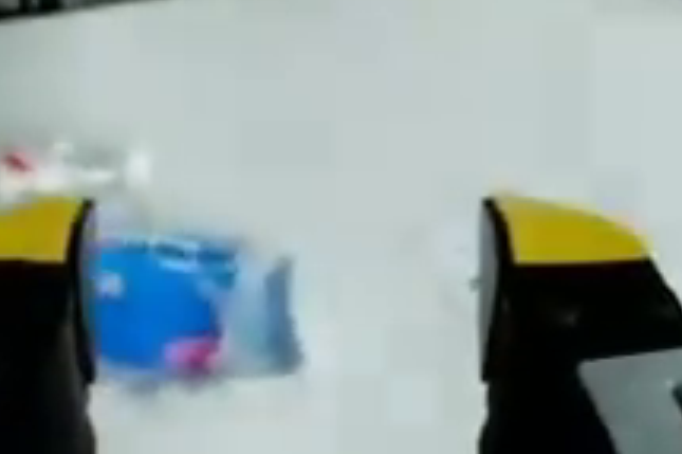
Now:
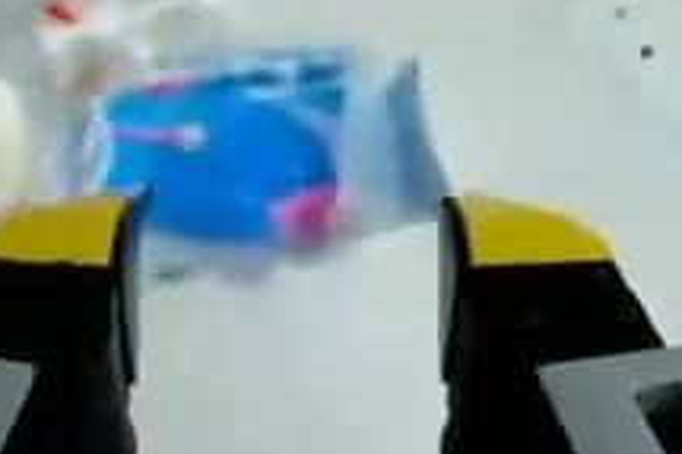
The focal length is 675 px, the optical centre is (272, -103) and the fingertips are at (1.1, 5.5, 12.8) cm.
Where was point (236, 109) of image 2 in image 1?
[148, 270]
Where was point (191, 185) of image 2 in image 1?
[107, 319]
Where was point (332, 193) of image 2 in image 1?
[216, 343]
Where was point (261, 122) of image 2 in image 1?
[166, 284]
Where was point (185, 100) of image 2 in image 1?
[108, 256]
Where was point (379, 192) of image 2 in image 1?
[251, 349]
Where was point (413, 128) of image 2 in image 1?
[286, 310]
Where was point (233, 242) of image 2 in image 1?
[136, 365]
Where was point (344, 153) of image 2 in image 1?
[228, 316]
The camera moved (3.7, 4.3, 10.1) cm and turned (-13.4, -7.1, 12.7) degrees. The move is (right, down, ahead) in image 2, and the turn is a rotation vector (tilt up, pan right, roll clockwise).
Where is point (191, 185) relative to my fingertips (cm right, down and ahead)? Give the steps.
Same point in image 1: (107, 319)
Lens distortion: noticeable, but triangulation still works here
Corrected for the turn = (107, 319) rotated by (13.4, 7.1, -12.7) degrees = (274, 135)
Parallax in x = 274 - 191 = 83 px
Pixels from centre = 274 - 272 = 2 px
Depth = (focal length * move right - pixels from centre * move ahead) / parallax = (675 * 3.7 - 2 * 10.1) / 83 = (2497.5 - 20.2) / 83 = 2477.3 / 83 = 29.8 cm
Right of the camera ~ -3.8 cm
Down from the camera ~ 13.7 cm
From the fingertips = (right, down, depth) - fingertips = (-3.8, 13.7, 29.8) - (1.1, 5.5, 12.8) = (-4.9, 8.2, 17.0) cm
Is that point where the fingertips would close? no
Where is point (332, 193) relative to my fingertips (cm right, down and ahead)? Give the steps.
Same point in image 1: (216, 343)
Lens distortion: too large to triangulate
Estimated depth ~ 28.4 cm
Right of the camera ~ 2.7 cm
Down from the camera ~ 13.4 cm
From the fingertips = (right, down, depth) - fingertips = (2.7, 13.4, 28.4) - (1.1, 5.5, 12.8) = (1.6, 7.9, 15.6) cm
Is that point where the fingertips would close? no
